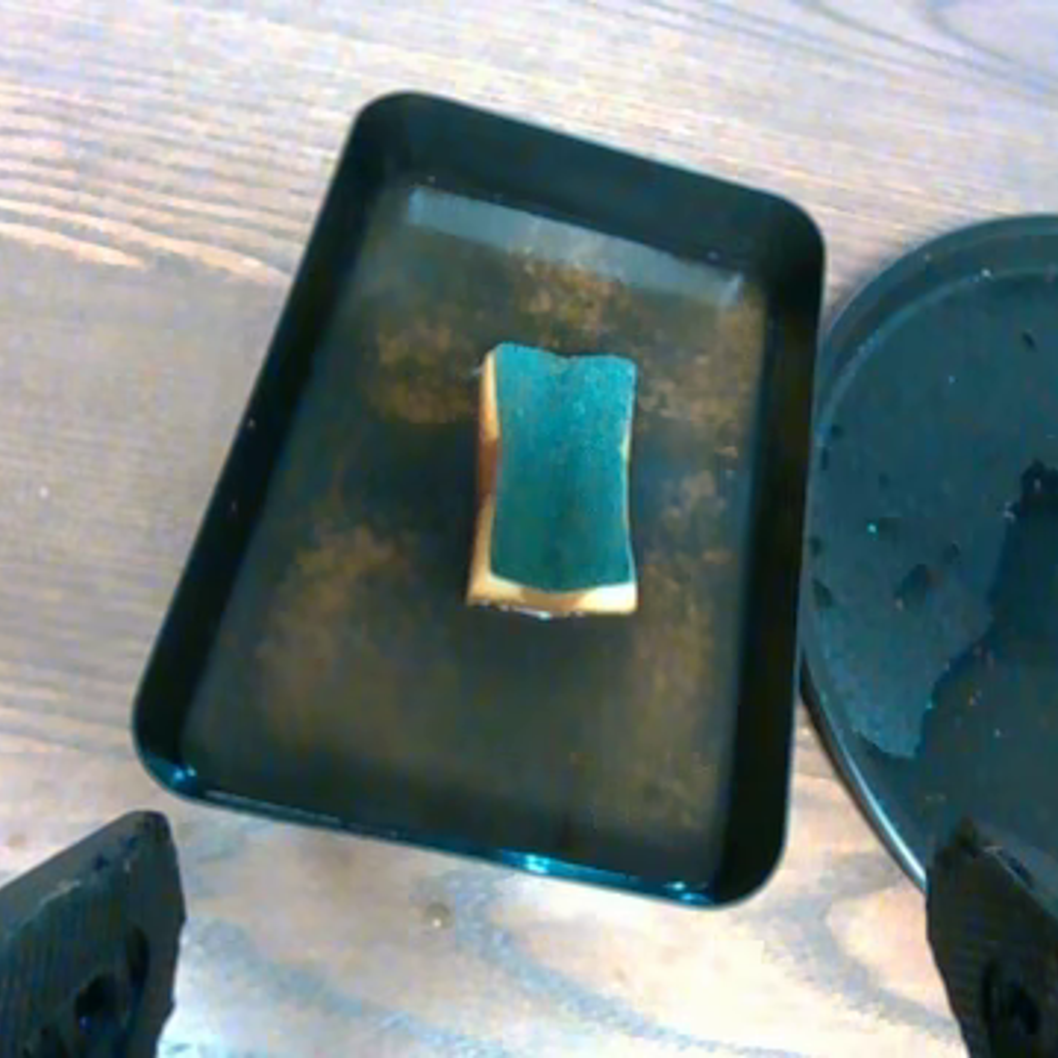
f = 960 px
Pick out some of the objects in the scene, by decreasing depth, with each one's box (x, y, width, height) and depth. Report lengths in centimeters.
1. green sponge: [467, 344, 171, 273], 32.4 cm
2. black rectangular tray: [135, 94, 688, 811], 30.6 cm

